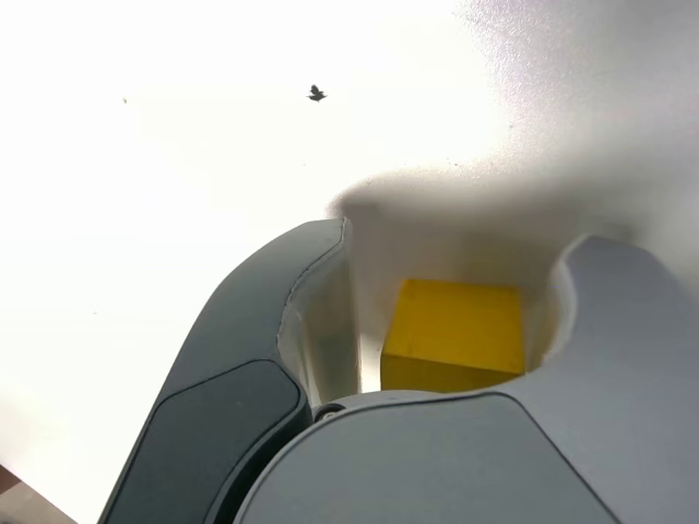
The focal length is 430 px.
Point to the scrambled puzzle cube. Scrambled puzzle cube not visible
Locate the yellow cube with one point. column 453, row 326
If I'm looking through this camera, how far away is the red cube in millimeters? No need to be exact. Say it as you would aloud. Not in frame
